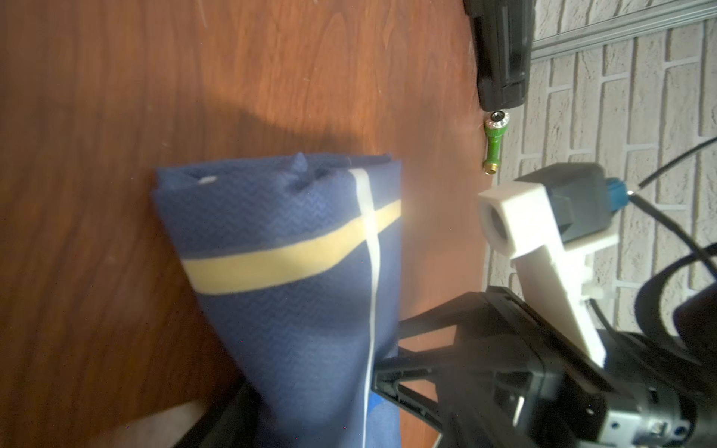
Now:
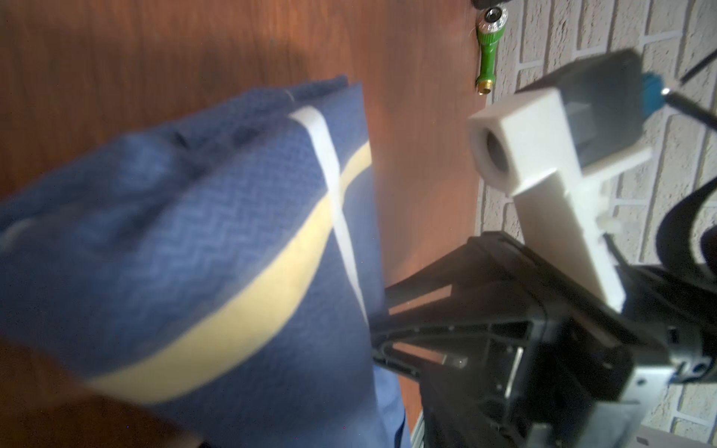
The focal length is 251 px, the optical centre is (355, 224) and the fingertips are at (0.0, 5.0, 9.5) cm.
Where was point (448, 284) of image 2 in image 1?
[453, 324]
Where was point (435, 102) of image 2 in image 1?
[449, 172]
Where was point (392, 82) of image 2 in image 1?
[419, 152]
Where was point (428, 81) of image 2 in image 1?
[444, 156]
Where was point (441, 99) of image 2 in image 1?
[454, 171]
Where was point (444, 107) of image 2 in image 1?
[456, 178]
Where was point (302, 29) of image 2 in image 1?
[370, 119]
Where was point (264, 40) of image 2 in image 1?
[351, 123]
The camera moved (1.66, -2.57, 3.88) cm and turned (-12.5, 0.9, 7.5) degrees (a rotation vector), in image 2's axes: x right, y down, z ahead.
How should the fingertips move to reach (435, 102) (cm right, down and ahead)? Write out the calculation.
In image 1: (449, 172)
Lens distortion: small
With the camera's turn undone = (449, 172) rotated by (12.5, -0.9, -7.5) degrees = (440, 99)
Disparity in x = 440 - 435 = 5 px, too small to triangulate
Depth ≈ 23.0 cm
Right of the camera ≈ 7.4 cm
Down from the camera ≈ -10.5 cm
From the fingertips = (right, down, depth) - fingertips = (7.4, -10.5, 23.0) - (0.0, 5.0, 9.5) = (7.4, -15.5, 13.5) cm
If I closed now, would that point be between the fingertips? no
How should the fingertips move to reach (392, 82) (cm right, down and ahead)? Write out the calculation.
In image 1: (419, 152)
Lens distortion: small
With the camera's turn undone = (419, 152) rotated by (12.5, -0.9, -7.5) degrees = (406, 80)
Disparity in x = 406 - 392 = 14 px
Pixels from centre = 406 - 355 = 51 px
Depth = (focal length * move right - pixels from centre * move ahead) / disparity = (251 * 1.66 - 51 * 3.88) / 14 = (416.66 - 197.88) / 14 = 218.78 / 14 = 15.6 cm
Right of the camera ≈ 2.3 cm
Down from the camera ≈ -8.3 cm
From the fingertips = (right, down, depth) - fingertips = (2.3, -8.3, 15.6) - (0.0, 5.0, 9.5) = (2.3, -13.3, 6.1) cm
If I closed now, would that point be between the fingertips? no
